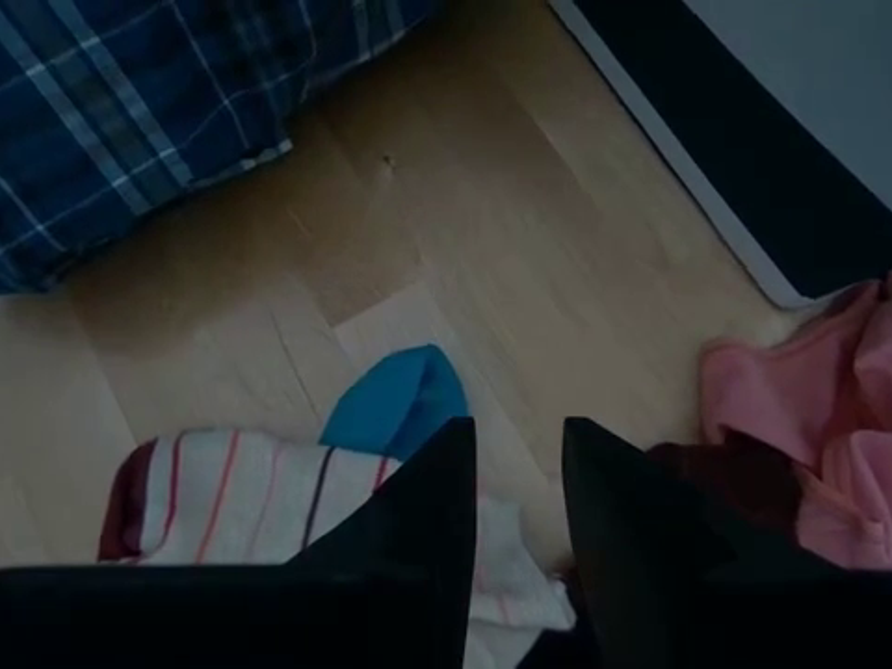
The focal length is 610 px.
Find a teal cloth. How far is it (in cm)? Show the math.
Pixel: (406, 398)
Opposite edges: (341, 447), (451, 368)
Size in pixels = sqrt((451 - 341)^2 + (447 - 368)^2) = 135 px
True size ≈ 5.1 cm
Distance = focal length * true size / size in pixels = 610 * 5.1 / 135 = 23.0 cm
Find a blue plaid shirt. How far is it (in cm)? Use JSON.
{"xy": [58, 110], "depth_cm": 17.9}
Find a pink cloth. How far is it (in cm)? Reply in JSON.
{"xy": [876, 398], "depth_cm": 22.4}
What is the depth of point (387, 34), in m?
0.246
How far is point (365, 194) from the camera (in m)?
0.270
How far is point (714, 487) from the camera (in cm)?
22.1
